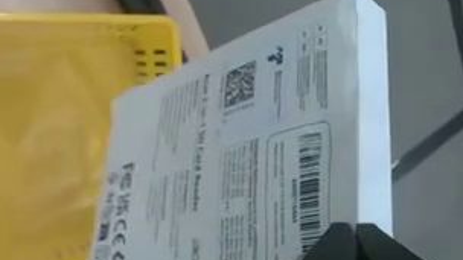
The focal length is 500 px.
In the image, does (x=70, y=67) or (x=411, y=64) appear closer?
(x=70, y=67)

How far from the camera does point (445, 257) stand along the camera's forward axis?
186.6 cm

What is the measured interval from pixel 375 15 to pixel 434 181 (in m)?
1.814

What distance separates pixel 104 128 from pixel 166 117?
0.166 m

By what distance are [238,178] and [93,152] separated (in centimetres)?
21.3

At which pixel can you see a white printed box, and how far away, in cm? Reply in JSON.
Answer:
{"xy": [236, 176], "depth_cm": 14.4}

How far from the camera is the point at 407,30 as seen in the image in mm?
1615

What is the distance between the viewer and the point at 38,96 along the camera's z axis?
31.6 centimetres

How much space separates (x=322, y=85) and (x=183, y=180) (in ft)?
0.192

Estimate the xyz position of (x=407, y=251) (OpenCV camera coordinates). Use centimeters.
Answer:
(3.1, 2.2, 8.4)

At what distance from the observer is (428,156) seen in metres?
1.743

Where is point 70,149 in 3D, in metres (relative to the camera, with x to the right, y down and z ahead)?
(-0.099, 0.013, 0.329)

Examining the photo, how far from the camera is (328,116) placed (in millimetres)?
125

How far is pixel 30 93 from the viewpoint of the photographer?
0.314m

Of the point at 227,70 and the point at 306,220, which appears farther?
the point at 227,70

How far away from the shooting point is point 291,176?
0.128 metres

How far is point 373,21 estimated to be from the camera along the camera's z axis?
0.428 feet

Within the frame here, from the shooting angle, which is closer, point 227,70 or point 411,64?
point 227,70
